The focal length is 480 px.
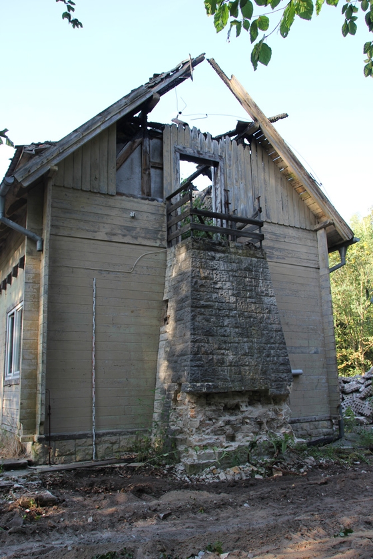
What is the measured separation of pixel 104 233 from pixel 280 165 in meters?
5.37

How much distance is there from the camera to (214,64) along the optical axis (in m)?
12.0

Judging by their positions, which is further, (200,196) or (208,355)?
(200,196)

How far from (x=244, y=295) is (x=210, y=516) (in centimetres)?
454

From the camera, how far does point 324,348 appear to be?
470 inches

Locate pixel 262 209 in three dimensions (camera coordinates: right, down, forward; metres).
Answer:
(1.82, -1.68, 11.51)

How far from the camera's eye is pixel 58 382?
8.48 m

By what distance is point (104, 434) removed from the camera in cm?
869

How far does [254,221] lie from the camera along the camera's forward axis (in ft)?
34.3

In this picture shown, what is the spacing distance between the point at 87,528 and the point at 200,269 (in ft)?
16.8

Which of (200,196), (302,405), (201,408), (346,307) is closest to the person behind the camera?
(201,408)

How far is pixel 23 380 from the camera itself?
27.5 feet

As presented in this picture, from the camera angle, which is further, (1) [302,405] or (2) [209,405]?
(1) [302,405]

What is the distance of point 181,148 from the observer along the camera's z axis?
10969mm

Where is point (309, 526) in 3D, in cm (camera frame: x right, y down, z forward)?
(144, 289, 558)

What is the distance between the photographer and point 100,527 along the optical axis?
5445 mm

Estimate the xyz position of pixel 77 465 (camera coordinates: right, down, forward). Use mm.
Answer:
(-1820, 3111, 7969)

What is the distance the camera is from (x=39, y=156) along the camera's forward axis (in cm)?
853

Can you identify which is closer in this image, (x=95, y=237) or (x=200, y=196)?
(x=95, y=237)

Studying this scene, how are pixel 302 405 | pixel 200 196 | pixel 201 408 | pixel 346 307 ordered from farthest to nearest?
1. pixel 346 307
2. pixel 200 196
3. pixel 302 405
4. pixel 201 408

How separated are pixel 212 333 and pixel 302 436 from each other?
13.2ft

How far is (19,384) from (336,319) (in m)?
21.4

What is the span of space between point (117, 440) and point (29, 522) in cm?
333
